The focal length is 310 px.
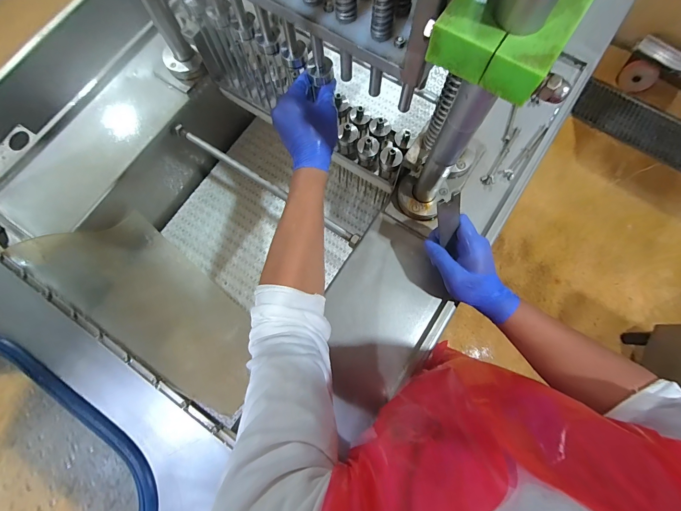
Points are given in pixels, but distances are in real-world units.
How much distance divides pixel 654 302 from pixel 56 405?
213.8 cm

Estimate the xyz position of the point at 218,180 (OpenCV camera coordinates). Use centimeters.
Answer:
(-28.1, -17.3, 72.5)

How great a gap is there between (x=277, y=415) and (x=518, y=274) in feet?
5.075

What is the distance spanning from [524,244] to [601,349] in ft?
4.267

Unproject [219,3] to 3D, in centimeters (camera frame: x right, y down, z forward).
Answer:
(-16.8, -35.0, 43.6)

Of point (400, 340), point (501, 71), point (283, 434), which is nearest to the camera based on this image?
point (501, 71)

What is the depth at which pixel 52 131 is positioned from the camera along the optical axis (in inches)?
22.83

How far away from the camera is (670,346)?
1203 mm

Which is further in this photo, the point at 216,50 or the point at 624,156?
the point at 624,156

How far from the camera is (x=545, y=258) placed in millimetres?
1523

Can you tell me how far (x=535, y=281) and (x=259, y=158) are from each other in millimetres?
1399

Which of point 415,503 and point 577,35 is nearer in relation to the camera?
point 415,503

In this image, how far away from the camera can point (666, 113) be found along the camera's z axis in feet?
5.699

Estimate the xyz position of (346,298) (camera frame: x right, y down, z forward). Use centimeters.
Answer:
(0.9, 6.7, 49.2)

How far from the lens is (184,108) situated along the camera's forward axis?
59.7cm

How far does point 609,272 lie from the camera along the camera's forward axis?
4.875 feet

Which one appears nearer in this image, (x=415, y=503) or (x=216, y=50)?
(x=415, y=503)

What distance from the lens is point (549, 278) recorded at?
4.928 feet

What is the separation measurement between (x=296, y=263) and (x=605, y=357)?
1.297ft

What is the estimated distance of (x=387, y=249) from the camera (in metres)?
0.507

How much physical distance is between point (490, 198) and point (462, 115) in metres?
0.253

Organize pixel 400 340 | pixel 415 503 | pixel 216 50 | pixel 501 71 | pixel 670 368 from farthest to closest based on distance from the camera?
1. pixel 670 368
2. pixel 216 50
3. pixel 400 340
4. pixel 501 71
5. pixel 415 503

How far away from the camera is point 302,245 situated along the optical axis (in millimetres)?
405
